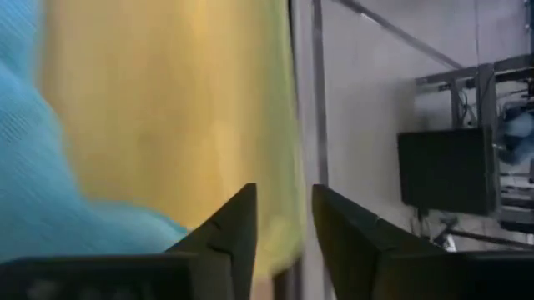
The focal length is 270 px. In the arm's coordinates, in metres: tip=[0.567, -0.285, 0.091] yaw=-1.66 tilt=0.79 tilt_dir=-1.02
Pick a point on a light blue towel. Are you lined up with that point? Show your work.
Light blue towel: pixel (54, 224)
Spot straight below the gripper: (194, 185)
Gap right in the image ≈ -0.074 m
Gap up in the image ≈ -0.012 m
Image right, in the arm's axes = (cos(yaw), sin(yaw)) = (cos(-1.66), sin(-1.66)) = (-0.089, -0.996)
Image up, in the arm's axes = (-sin(yaw), cos(yaw)) = (0.996, -0.089)
Move = gap right × image right + gap up × image up = -0.074 × (-0.089, -0.996) + (-0.012) × (0.996, -0.089) = (-0.005, 0.075) m
New position = tip + move = (0.567, -0.285) + (-0.005, 0.075) = (0.562, -0.210) m
Distance to move = √((-0.005)² + 0.075²) = 0.075 m
Lined up (within 0.02 m)? 0.075 ≥ 0.02, so no
